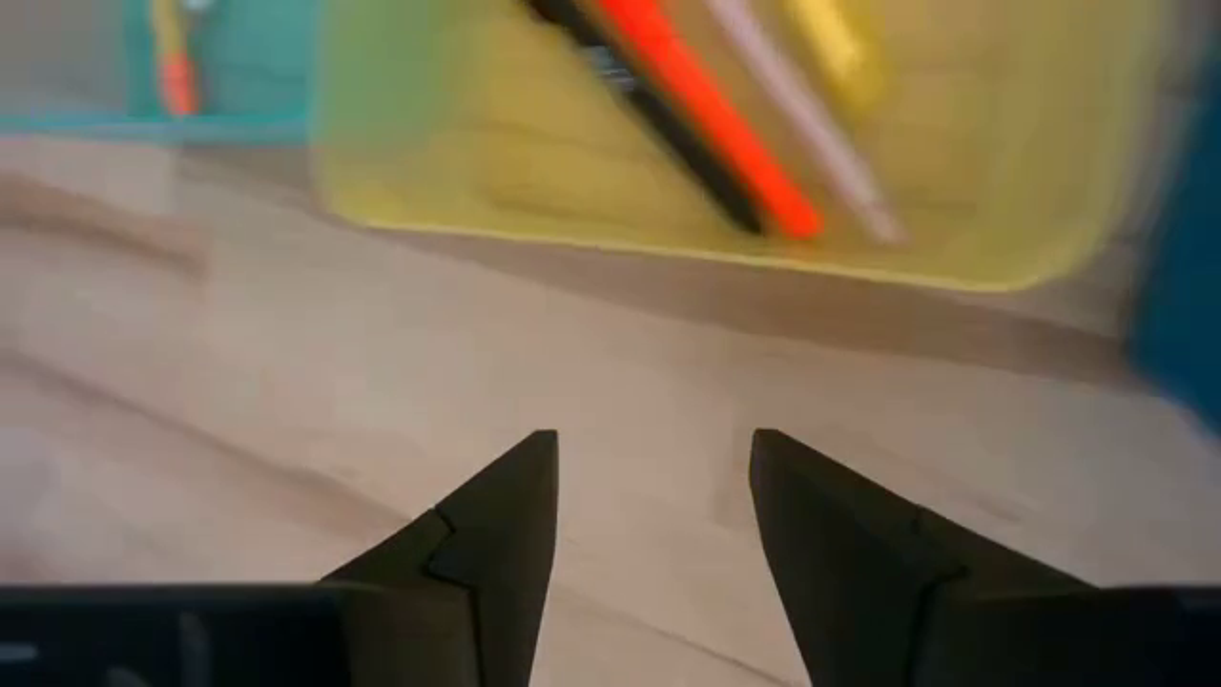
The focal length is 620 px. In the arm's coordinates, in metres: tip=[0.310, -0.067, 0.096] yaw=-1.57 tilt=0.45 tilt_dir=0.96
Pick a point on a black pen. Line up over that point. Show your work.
Black pen: at (722, 189)
Spot straight below the gripper: (756, 369)
Offset right in the image ≈ -0.011 m
Offset up in the image ≈ 0.058 m
Image right, in the arm's axes = (cos(yaw), sin(yaw)) = (cos(-1.57), sin(-1.57)) = (0.001, -1.000)
Image up, in the arm's axes = (-sin(yaw), cos(yaw)) = (1.000, 0.001)
Move = offset right × image right + offset up × image up = -0.011 × (0.001, -1.000) + 0.058 × (1.000, 0.001) = (0.058, 0.011) m
New position = tip + move = (0.310, -0.067) + (0.058, 0.011) = (0.368, -0.056) m
Length of the move = √(0.058² + 0.011²) = 0.059 m
Already lined up (within 0.02 m)? 0.059 ≥ 0.02, so no
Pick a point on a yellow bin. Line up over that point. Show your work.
Yellow bin: at (481, 142)
Spot straight below the gripper: (756, 369)
Offset right in the image ≈ -0.101 m
Offset up in the image ≈ 0.080 m
Image right, in the arm's axes = (cos(yaw), sin(yaw)) = (cos(-1.57), sin(-1.57)) = (0.001, -1.000)
Image up, in the arm's axes = (-sin(yaw), cos(yaw)) = (1.000, 0.001)
Move = offset right × image right + offset up × image up = -0.101 × (0.001, -1.000) + 0.080 × (1.000, 0.001) = (0.080, 0.101) m
New position = tip + move = (0.310, -0.067) + (0.080, 0.101) = (0.390, 0.034) m
Length of the move = √(0.080² + 0.101²) = 0.129 m
Already lined up (within 0.02 m)? 0.129 ≥ 0.02, so no
